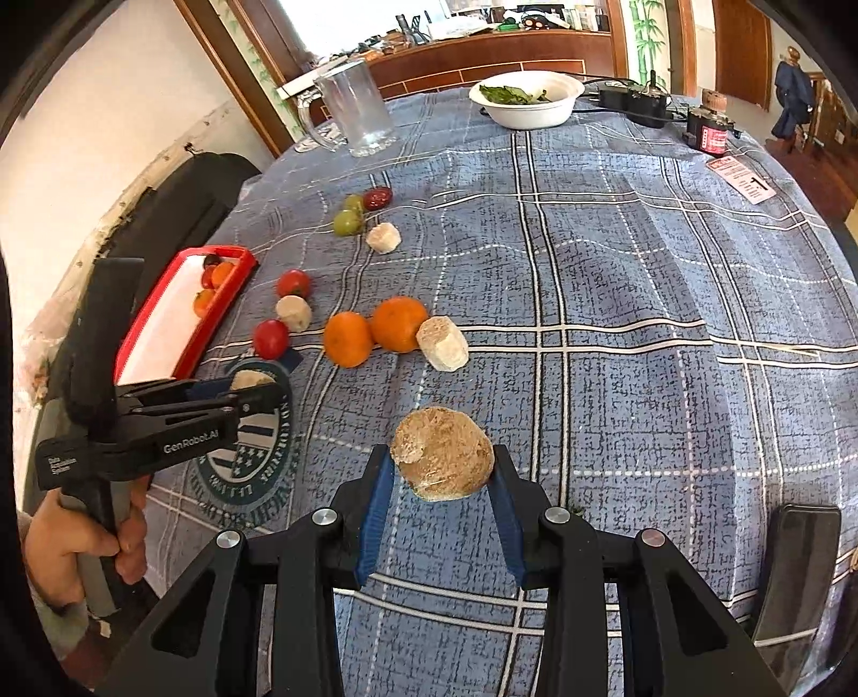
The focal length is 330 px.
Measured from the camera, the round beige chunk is 0.103m away.
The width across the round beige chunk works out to 0.031m.
